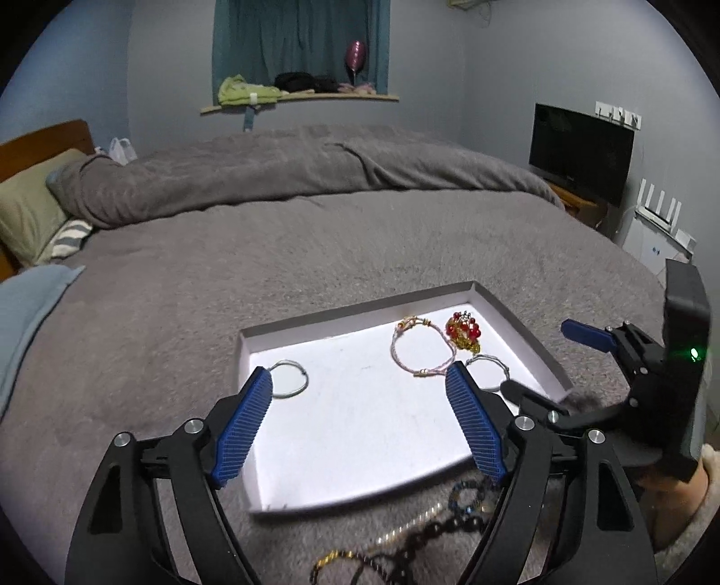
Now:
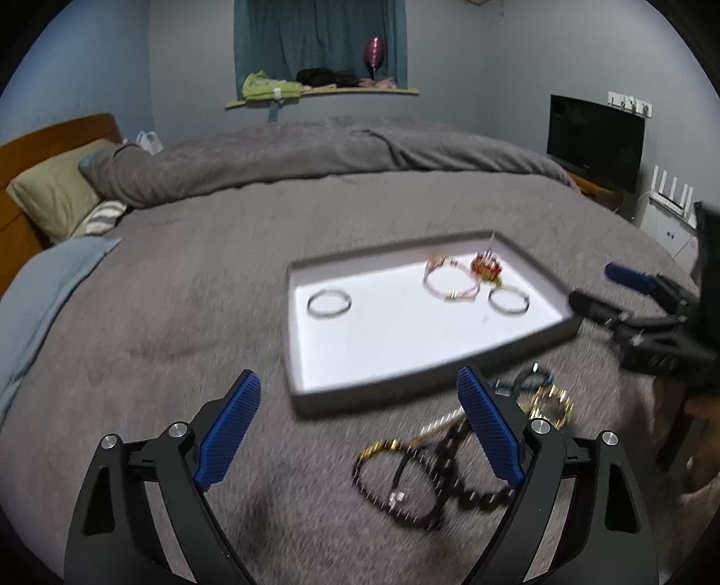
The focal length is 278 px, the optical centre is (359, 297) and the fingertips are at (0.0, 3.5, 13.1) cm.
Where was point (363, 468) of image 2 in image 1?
[320, 574]
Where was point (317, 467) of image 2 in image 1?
[276, 572]
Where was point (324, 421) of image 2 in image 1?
[281, 526]
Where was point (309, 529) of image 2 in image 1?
out of view
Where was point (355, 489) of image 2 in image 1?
out of view
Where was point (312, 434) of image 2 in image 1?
[270, 539]
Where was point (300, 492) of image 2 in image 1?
out of view
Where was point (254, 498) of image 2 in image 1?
out of view
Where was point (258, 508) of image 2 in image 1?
out of view
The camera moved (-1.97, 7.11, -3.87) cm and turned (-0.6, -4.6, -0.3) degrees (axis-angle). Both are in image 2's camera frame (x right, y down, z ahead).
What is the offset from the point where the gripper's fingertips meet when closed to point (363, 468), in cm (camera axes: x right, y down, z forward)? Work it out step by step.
Match in image 1: (320, 574)
Lens distortion: too large to triangulate
Depth by eye: about 15.5 cm
Right of the camera: about 0.2 cm
Down from the camera: about 11.1 cm
Offset = (right, down, depth) - fingertips = (0.2, 11.1, 15.5) - (0.0, 3.5, 13.1) = (0.2, 7.6, 2.4) cm
If I closed now, would that point be between the fingertips? no
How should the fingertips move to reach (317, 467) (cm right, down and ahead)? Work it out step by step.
Match in image 1: (276, 572)
Lens distortion: too large to triangulate
Depth by eye: about 15.5 cm
Right of the camera: about -2.8 cm
Down from the camera: about 11.0 cm
Offset = (right, down, depth) - fingertips = (-2.8, 11.0, 15.5) - (0.0, 3.5, 13.1) = (-2.8, 7.5, 2.4) cm
If I closed now, would that point be between the fingertips? no
